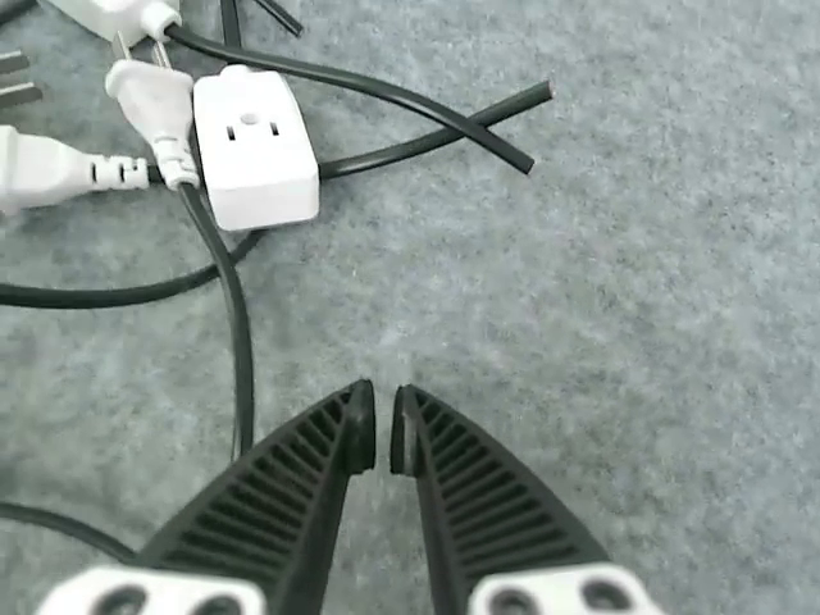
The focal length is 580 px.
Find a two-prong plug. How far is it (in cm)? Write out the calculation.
Location: (151, 92)
Opposite edges: (133, 126), (191, 89)
Span in pixels = √((191 - 133)² + (126 - 89)²) = 69 px
Physical span ≈ 2.1 cm
Distance from the camera = focal length · physical span / span in pixels = 580 · 2.1 / 69 = 17.7 cm
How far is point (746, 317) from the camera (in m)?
0.20
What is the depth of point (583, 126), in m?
0.22
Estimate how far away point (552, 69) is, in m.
0.23
